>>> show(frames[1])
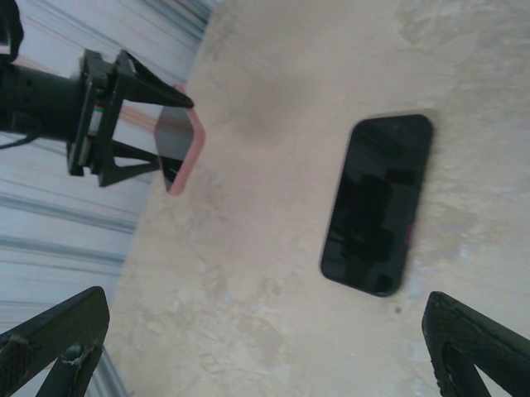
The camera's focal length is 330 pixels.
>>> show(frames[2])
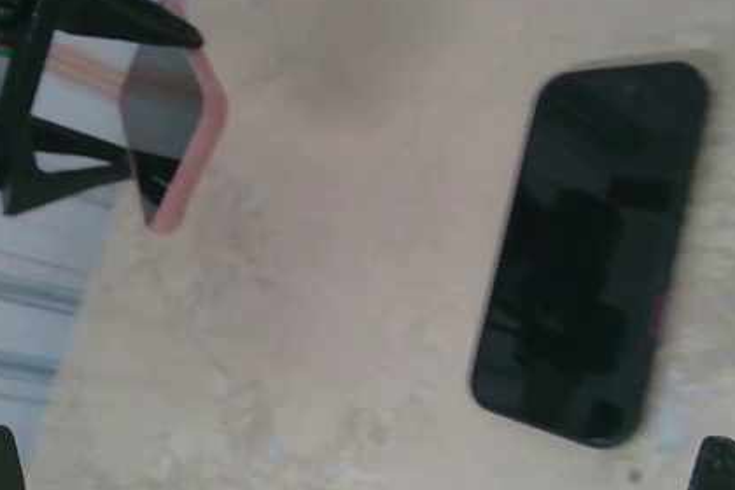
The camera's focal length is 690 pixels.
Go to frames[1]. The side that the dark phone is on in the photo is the right.
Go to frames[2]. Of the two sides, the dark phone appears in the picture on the right.
